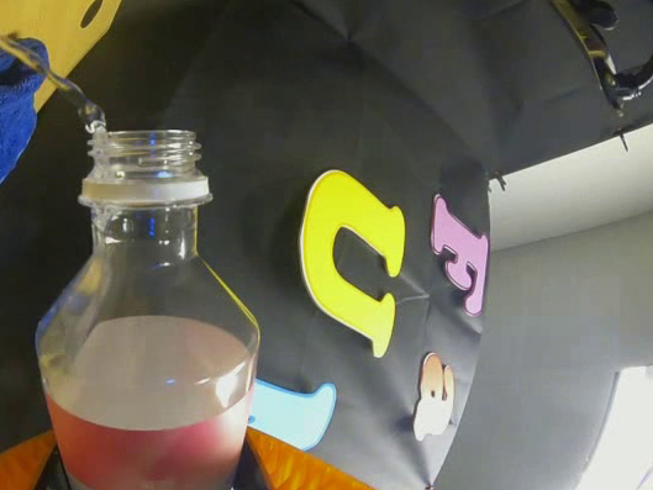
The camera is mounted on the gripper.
Q: Point (x=41, y=269) vs point (x=458, y=377): is the first one nearer the camera?
Options: Yes | No
A: Yes
Q: Point (x=196, y=52) vs point (x=331, y=24): is the first one nearer the camera?
Options: No | Yes
A: Yes
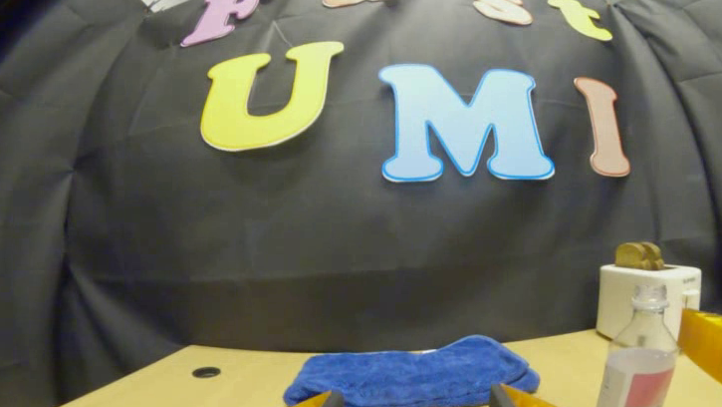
Q: Point (x=509, y=57) vs point (x=454, y=335): is the first one nearer the camera?
Options: Yes | No
A: No
